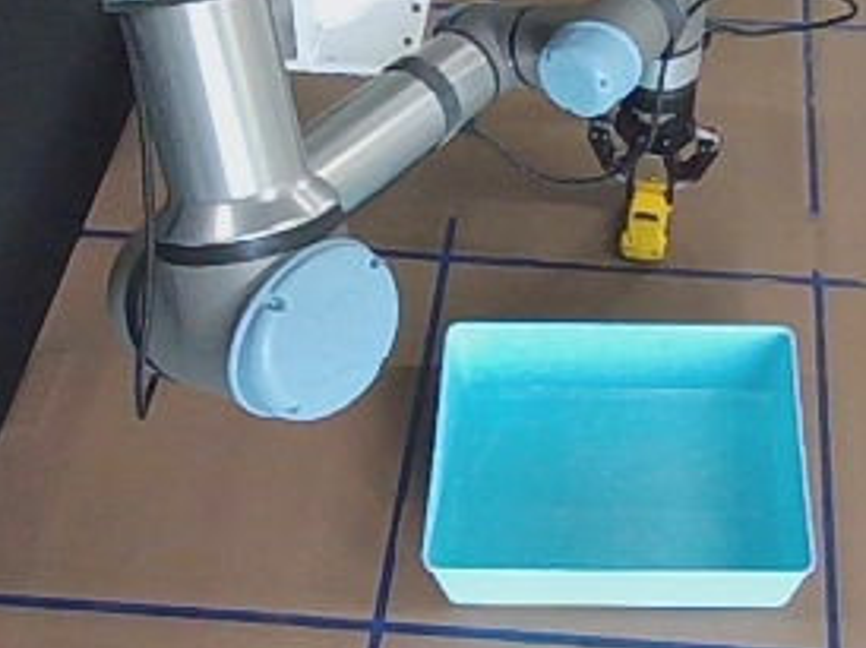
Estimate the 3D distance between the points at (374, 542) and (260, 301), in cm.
44.1
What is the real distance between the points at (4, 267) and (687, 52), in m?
0.812
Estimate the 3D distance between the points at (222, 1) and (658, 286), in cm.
66.0
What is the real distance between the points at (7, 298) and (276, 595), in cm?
53.6
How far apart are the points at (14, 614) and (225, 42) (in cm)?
63.9
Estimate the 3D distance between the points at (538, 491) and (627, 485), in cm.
8.3
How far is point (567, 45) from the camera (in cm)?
94.8
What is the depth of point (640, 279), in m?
1.237
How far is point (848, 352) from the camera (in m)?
1.186
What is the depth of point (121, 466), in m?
1.115
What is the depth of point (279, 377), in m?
0.694
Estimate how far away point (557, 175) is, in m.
1.319
